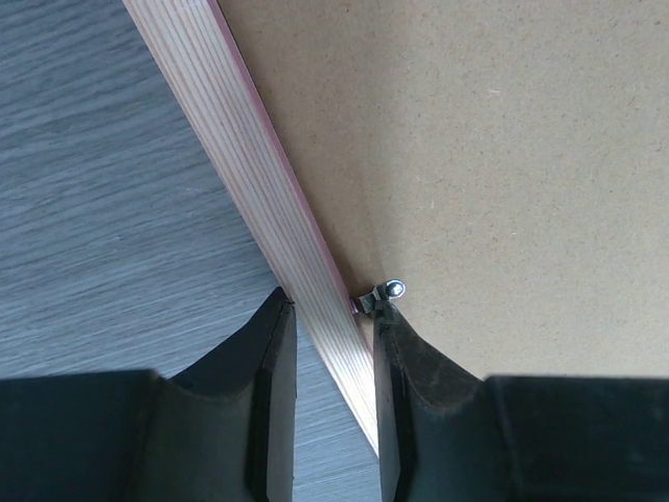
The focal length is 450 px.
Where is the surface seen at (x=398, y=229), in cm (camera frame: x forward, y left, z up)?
(14.4, -2.1, 0.7)

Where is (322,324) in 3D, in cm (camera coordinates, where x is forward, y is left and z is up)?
(16.3, 0.4, -2.6)

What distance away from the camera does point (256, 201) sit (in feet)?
0.435

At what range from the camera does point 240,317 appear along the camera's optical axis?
16.1cm

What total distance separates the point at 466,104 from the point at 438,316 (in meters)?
0.080

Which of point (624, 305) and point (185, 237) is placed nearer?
point (185, 237)

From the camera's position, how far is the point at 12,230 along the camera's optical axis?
0.132 meters

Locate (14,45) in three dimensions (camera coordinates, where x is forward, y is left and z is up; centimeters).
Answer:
(10.5, 7.3, 4.7)

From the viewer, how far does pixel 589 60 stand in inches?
4.60

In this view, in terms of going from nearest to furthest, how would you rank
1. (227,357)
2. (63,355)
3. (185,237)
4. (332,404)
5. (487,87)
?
(227,357) → (487,87) → (185,237) → (63,355) → (332,404)

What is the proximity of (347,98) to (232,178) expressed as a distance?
39 mm

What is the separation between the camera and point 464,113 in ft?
0.404

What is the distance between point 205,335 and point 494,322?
0.358ft

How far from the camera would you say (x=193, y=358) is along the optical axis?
170mm

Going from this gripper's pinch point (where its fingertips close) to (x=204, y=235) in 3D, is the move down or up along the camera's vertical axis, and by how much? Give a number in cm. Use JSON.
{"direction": "up", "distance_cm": 2.3}

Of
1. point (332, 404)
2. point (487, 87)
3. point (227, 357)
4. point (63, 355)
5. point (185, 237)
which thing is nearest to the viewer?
point (227, 357)

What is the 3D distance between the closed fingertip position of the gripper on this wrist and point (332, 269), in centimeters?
1.3

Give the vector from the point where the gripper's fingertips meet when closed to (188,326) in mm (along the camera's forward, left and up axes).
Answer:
(12, 53, -8)

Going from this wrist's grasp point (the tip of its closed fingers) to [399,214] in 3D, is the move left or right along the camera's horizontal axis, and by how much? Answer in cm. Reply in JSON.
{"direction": "right", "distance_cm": 1.9}

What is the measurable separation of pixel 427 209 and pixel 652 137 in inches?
2.79

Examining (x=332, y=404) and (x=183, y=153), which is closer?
(x=183, y=153)

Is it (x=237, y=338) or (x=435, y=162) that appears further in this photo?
(x=435, y=162)

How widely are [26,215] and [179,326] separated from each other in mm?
58

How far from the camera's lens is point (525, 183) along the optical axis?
0.138 metres

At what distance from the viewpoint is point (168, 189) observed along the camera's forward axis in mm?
129

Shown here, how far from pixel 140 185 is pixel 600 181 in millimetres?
139

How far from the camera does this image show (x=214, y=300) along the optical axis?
155 mm
